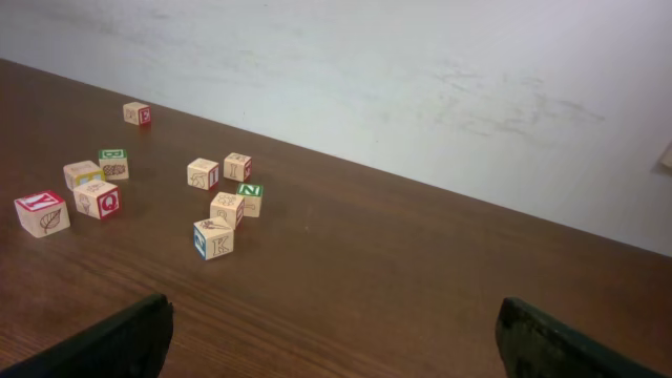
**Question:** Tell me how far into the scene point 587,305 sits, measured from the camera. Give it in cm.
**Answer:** roughly 40.4 cm

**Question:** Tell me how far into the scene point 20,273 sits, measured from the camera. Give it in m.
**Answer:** roughly 0.290 m

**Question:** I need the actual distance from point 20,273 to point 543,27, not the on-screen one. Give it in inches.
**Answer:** roughly 26.3 in

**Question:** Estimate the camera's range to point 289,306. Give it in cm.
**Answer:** roughly 31.6 cm

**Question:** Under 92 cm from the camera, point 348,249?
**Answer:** yep

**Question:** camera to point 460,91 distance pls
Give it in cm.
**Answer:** roughly 54.3 cm

